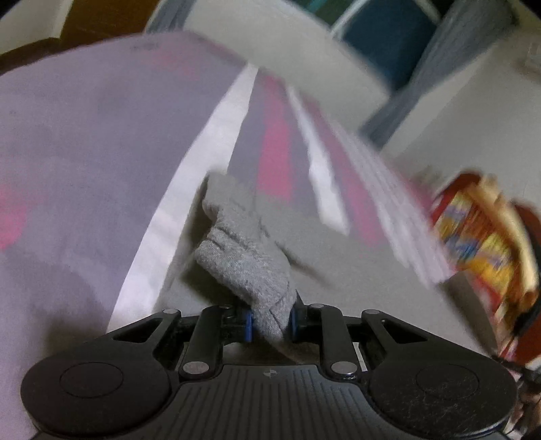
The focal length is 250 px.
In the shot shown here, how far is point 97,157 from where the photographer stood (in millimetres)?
164

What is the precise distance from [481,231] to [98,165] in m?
1.210

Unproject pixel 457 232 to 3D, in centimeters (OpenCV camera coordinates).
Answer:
(79.7, -0.5, 89.2)

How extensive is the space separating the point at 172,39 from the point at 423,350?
84.9cm

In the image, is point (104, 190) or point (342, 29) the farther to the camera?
point (342, 29)

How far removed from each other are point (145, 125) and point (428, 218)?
1.178 m

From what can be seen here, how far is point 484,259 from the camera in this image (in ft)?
2.423

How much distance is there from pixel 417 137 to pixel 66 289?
2589 mm

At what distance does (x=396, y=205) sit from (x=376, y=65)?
1637mm

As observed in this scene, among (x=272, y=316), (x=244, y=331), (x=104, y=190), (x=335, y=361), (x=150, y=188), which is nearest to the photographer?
(x=335, y=361)

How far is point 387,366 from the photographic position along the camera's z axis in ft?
0.187

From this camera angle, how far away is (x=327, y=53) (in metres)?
1.497

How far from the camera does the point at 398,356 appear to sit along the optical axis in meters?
0.061

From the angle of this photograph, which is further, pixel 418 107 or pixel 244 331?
pixel 418 107

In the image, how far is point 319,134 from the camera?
2.103 feet

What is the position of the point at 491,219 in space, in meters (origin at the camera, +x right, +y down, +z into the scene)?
(0.922, -0.060, 0.777)

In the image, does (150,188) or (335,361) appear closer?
(335,361)

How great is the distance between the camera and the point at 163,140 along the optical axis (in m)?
0.230

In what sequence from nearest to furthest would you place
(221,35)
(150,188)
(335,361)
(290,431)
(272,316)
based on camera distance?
1. (290,431)
2. (335,361)
3. (272,316)
4. (150,188)
5. (221,35)

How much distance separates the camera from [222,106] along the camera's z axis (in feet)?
1.241

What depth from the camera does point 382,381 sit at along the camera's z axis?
0.169ft

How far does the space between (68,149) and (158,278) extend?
0.459ft

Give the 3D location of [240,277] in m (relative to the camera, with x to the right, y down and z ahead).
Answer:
(-0.018, 0.023, 0.127)
